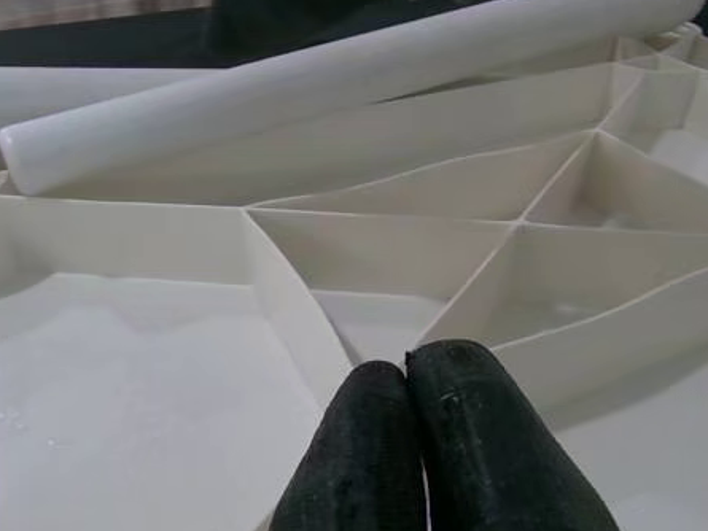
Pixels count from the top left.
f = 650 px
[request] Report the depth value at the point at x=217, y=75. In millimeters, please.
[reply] 305 millimeters.
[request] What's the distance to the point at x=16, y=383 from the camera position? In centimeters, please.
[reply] 21.6 centimeters.
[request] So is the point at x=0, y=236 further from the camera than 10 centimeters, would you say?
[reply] Yes.
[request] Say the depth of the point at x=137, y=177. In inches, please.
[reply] 11.8 inches.
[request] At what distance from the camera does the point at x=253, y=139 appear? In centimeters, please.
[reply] 31.9 centimeters.
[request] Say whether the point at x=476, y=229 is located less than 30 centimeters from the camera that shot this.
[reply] Yes.
